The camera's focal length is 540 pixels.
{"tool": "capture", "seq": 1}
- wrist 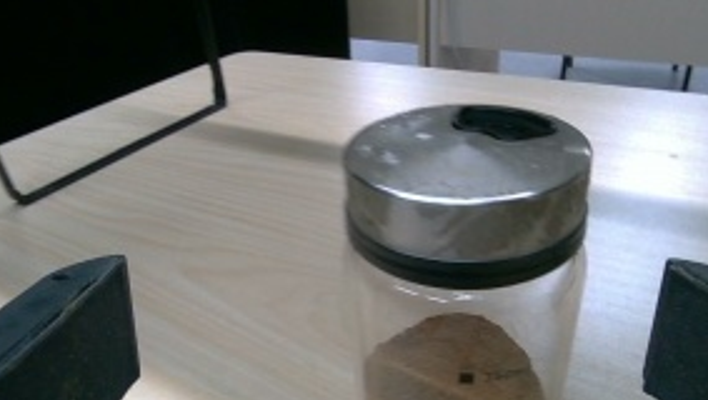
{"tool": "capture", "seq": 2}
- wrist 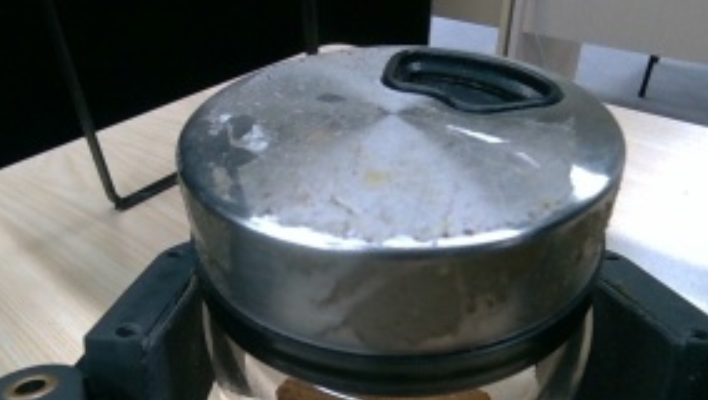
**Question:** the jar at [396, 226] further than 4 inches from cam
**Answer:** No

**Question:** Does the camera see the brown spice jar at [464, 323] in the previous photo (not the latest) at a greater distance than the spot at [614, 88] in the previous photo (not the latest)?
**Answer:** No

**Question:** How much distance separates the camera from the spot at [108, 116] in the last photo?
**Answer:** I'd say 44.7 inches.

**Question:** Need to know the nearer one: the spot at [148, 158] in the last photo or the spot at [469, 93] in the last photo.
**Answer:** Closer: the spot at [469, 93] in the last photo

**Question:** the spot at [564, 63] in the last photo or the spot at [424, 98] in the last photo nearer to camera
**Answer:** Looks like the spot at [424, 98] in the last photo.

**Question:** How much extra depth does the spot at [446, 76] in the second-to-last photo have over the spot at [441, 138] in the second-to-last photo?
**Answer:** Close to 15.3 inches.

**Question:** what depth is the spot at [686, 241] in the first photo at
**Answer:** I'd say 10.5 inches.

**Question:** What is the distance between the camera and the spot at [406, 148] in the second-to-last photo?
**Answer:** The camera is 4.9 inches from the spot at [406, 148] in the second-to-last photo.

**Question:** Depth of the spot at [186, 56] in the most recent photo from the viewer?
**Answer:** 46.0 inches or so.

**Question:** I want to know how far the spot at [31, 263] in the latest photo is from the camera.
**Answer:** 12.1 inches, roughly.

